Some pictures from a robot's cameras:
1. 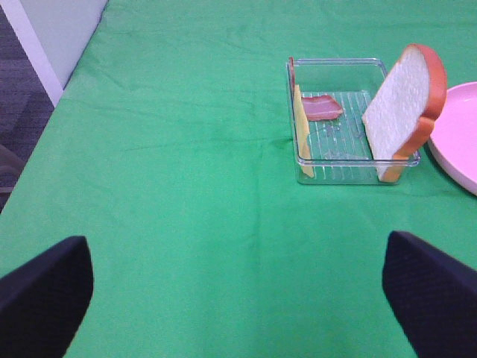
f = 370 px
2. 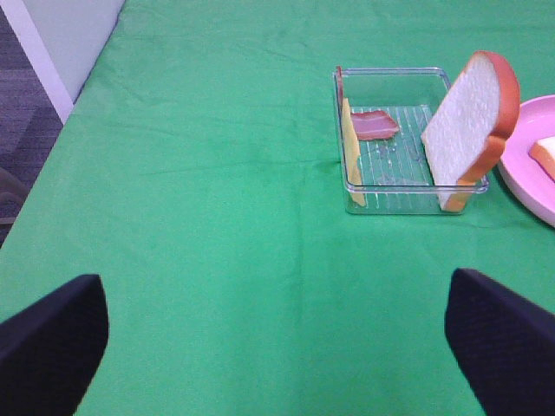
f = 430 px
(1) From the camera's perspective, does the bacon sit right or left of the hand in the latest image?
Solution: right
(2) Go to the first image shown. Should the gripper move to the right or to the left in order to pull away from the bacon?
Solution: left
